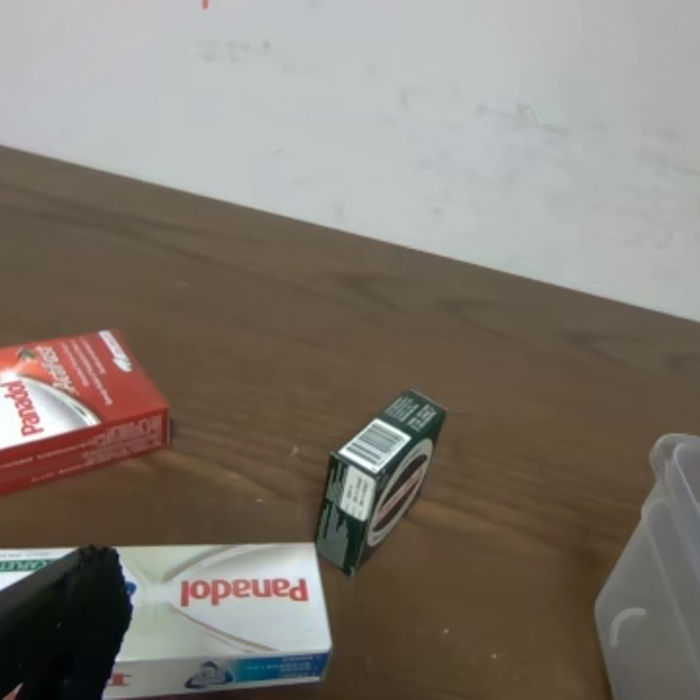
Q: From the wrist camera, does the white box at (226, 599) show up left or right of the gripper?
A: left
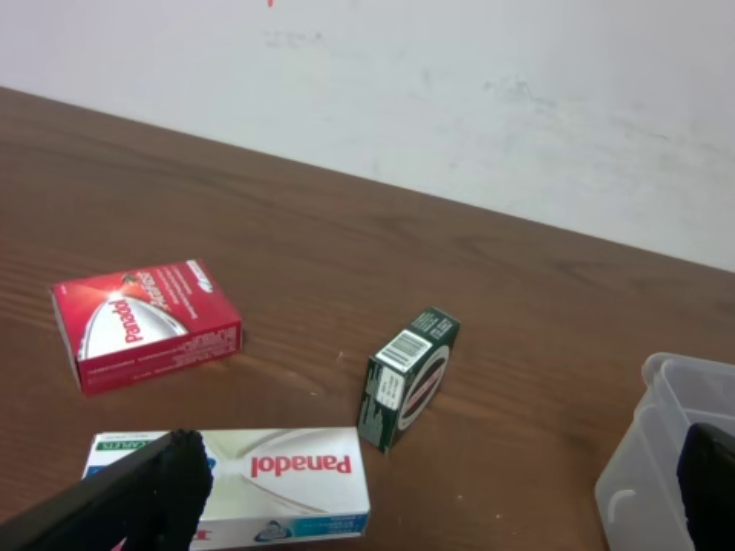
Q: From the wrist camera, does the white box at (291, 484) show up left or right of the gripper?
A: left
